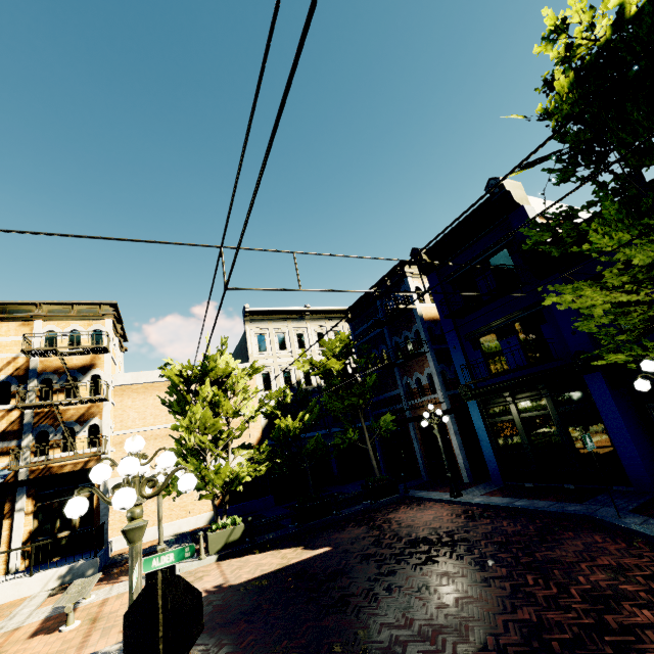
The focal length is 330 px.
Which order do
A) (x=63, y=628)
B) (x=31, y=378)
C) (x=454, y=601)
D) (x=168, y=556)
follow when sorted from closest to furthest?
(x=168, y=556) < (x=454, y=601) < (x=63, y=628) < (x=31, y=378)

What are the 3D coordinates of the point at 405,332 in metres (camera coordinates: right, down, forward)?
(4.60, 0.33, 19.25)

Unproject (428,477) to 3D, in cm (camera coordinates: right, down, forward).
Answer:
(557, 826, 1792)

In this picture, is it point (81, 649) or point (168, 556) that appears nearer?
point (168, 556)

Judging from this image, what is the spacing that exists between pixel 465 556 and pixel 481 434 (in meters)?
7.21

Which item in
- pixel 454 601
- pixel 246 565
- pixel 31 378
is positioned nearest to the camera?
pixel 454 601

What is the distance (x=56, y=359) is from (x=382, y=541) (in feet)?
56.8

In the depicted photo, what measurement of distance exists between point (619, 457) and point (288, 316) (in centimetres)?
2093

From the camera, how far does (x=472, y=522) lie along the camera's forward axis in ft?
33.5

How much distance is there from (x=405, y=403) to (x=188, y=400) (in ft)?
39.1

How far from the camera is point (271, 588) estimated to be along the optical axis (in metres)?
8.41

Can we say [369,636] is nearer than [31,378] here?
Yes

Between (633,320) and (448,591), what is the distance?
7.01 meters

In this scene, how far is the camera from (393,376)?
2038 centimetres

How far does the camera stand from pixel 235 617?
23.8 feet

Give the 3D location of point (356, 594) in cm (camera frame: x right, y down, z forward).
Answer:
(64, 588, 719)

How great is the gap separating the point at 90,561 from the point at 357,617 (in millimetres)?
12044

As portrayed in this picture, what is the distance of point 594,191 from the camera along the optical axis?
834 cm

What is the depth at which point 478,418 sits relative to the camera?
14383 millimetres

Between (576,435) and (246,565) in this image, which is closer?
(246,565)

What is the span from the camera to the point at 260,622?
682 centimetres

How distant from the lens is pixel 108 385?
16.6 m

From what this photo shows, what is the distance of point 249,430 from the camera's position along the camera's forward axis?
69.3 ft
